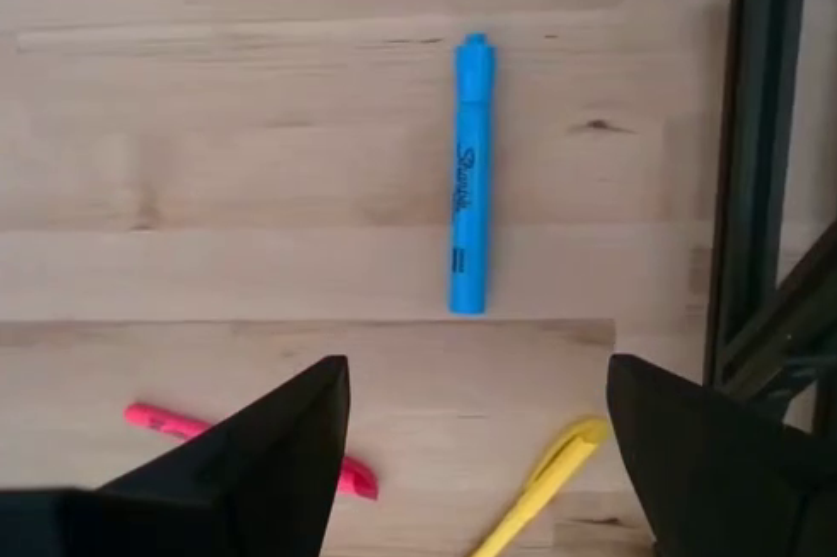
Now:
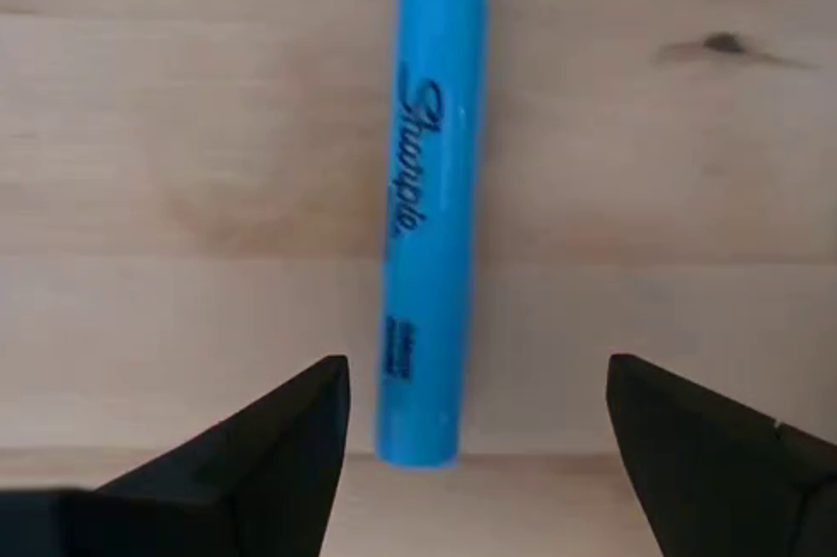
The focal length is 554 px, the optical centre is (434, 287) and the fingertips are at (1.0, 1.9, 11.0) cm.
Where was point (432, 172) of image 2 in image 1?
[471, 184]
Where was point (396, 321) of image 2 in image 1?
[456, 248]
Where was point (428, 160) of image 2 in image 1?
[469, 180]
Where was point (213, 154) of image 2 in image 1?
[372, 180]
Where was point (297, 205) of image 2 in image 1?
[410, 201]
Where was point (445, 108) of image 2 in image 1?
[475, 158]
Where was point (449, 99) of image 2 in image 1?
[477, 155]
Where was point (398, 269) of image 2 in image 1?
[457, 226]
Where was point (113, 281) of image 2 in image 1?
[322, 239]
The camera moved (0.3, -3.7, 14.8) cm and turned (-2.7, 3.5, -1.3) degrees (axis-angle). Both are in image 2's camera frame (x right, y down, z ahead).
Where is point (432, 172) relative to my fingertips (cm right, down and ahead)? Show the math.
Match in image 1: (471, 184)
Lens distortion: small, but there's too little parallax to triangulate reliably
Depth by eye ≈ 10.5 cm
Right of the camera = (x − centre x) × depth ÷ focal length = (432 − 434) × 10.5 ÷ 554 = 0.0 cm
Down from the camera = (y − centre y) × depth ÷ focal length = (172 − 287) × 10.5 ÷ 554 = -2.2 cm
Offset = (right, down, depth) − fingertips = (0.0, -2.2, 10.5) − (1.0, 1.9, 11.0) = (-1.0, -4.1, -0.5) cm
Would the fingertips close on that exact spot? no
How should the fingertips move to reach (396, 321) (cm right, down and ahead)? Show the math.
Match in image 1: (456, 248)
Lens distortion: small
Without the rotation = (456, 248) rotated by (2.7, -3.5, 1.3) degrees = (423, 222)
Disparity in y = 222 − 321 = -99 px
Pixels from centre = 222 − 287 = -65 px
Depth = (focal length × move down − pixels from centre × move ahead) ÷ disparity = (554 × (-3.7) − (-65) × 14.8) ÷ (-99) = (-2049.8 − (-962)) ÷ (-99) = -1087.8 ÷ (-99) = 11.0 cm
Right of the camera = (x − centre x) × depth ÷ focal length = (396 − 434) × 11.0 ÷ 554 = -0.8 cm
Down from the camera = (y − centre y) × depth ÷ focal length = (321 − 287) × 11.0 ÷ 554 = 0.7 cm
Offset = (right, down, depth) − fingertips = (-0.8, 0.7, 11.0) − (1.0, 1.9, 11.0) = (-1.8, -1.2, 0.0) cm
Would the fingertips close on that exact spot? maybe
